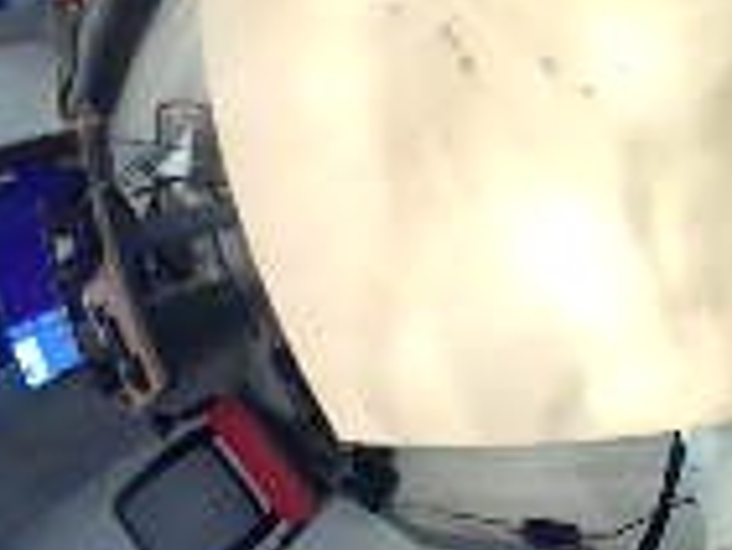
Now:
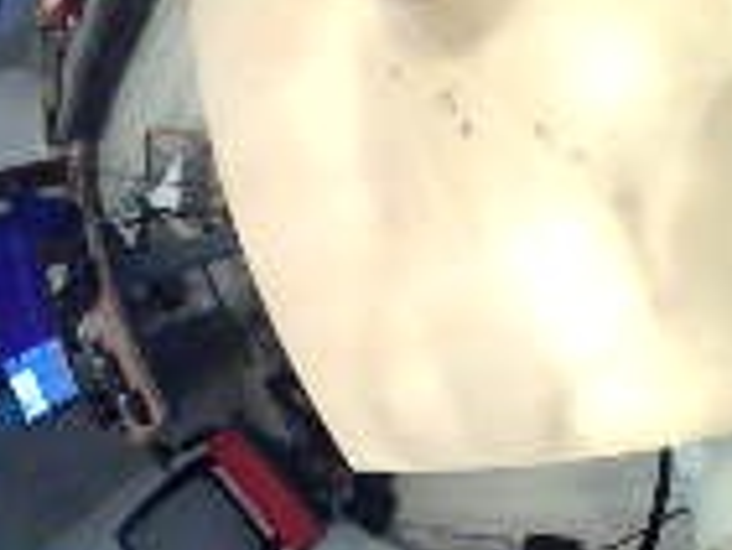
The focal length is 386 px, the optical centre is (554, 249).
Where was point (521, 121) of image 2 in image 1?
[530, 58]
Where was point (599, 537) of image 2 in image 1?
[600, 523]
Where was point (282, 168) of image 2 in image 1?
[279, 118]
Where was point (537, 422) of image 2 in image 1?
[540, 398]
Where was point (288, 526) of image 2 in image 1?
[285, 500]
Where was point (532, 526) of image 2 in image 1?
[530, 510]
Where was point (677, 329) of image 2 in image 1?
[696, 295]
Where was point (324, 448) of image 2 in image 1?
[317, 420]
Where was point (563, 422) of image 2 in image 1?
[568, 399]
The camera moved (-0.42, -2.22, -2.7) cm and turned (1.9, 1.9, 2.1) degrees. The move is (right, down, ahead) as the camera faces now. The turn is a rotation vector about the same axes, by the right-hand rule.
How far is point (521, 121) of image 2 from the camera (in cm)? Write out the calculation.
In image 1: (530, 58)
Lens distortion: too large to triangulate
Depth by eye ≈ 24.5 cm
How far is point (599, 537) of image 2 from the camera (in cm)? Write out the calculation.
In image 1: (600, 523)
Lens distortion: too large to triangulate
Depth by eye ≈ 119.9 cm
